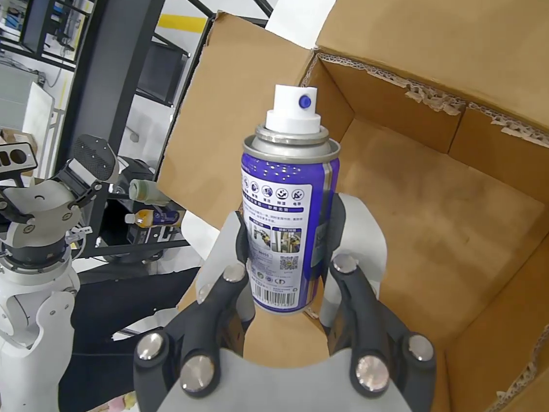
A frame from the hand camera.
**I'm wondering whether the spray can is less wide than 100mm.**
yes

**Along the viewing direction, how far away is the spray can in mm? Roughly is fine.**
approximately 91mm

